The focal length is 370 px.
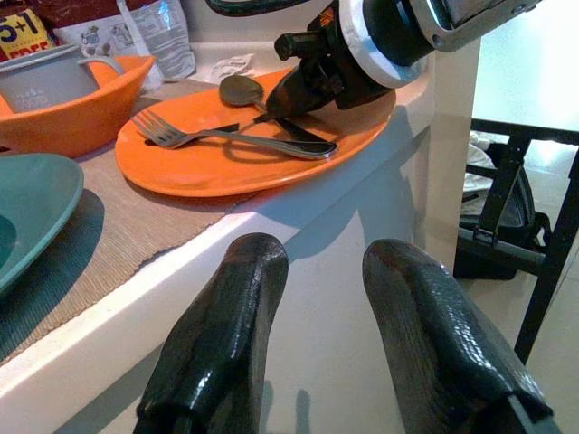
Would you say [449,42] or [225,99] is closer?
[449,42]

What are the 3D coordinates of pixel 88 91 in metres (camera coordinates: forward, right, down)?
(0.326, -0.182, -0.111)

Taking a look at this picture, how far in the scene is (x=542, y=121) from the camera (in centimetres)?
38.0

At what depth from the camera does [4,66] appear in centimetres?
29.2

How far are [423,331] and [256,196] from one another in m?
0.154

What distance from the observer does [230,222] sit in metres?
0.195

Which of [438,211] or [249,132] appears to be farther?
[438,211]

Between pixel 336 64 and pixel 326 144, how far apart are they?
4.5 centimetres

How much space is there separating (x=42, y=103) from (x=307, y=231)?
24.9cm

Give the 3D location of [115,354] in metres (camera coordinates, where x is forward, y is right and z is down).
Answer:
(0.161, -0.078, 0.061)

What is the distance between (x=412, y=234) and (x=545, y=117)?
183mm

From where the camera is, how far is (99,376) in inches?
6.25

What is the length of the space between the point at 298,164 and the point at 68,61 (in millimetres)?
235

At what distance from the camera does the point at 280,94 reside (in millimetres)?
257

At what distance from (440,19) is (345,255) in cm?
19.0

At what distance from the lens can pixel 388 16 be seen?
0.180 m

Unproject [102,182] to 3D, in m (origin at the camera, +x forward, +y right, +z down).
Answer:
(0.265, -0.138, -0.025)

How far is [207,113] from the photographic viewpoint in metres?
0.325

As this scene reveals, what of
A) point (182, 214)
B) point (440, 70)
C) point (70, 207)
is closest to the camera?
point (70, 207)

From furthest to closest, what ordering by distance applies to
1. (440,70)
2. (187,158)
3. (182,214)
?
(440,70) → (187,158) → (182,214)

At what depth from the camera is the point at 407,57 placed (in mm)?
193

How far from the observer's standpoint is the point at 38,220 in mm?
214

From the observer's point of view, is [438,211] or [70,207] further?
[438,211]
